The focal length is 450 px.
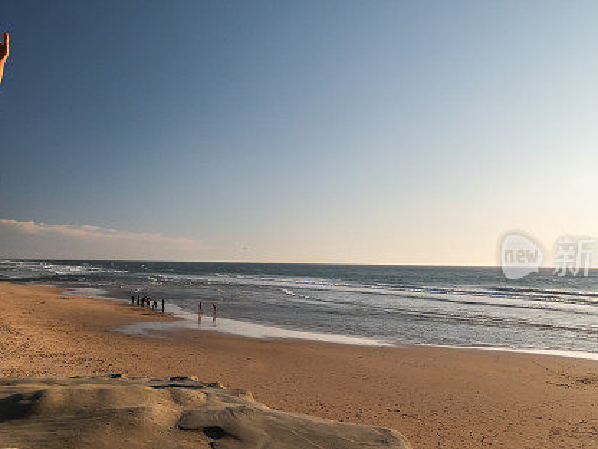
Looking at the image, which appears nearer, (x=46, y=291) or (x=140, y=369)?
(x=140, y=369)

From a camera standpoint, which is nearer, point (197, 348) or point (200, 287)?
point (197, 348)

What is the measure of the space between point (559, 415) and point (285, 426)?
286 inches

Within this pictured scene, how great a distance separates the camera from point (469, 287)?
209ft

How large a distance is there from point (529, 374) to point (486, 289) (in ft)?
153

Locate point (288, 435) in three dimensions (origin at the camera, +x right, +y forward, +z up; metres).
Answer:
(-0.12, 3.82, -1.85)

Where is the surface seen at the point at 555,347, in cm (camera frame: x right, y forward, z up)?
(964, 1850, -489)

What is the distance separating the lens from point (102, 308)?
88.8 feet

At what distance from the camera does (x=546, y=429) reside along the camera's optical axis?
802 centimetres

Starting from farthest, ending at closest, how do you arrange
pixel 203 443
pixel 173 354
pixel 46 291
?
pixel 46 291, pixel 173 354, pixel 203 443

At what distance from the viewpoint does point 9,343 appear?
12.5 metres

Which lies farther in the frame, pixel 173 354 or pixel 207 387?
pixel 173 354

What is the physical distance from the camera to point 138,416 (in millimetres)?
3637

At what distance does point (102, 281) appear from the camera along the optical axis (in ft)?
192

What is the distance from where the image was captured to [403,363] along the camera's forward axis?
1399 centimetres

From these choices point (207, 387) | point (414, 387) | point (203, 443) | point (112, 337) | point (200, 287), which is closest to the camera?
point (203, 443)

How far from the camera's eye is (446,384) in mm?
11288

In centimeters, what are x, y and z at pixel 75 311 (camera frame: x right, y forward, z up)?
(-1305, 2459, -517)

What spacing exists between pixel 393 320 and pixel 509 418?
17458 millimetres

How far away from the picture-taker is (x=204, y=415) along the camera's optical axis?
4.07m

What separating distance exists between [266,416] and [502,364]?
12.3 m

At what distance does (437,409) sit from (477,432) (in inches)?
54.8

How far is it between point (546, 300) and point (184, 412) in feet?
146
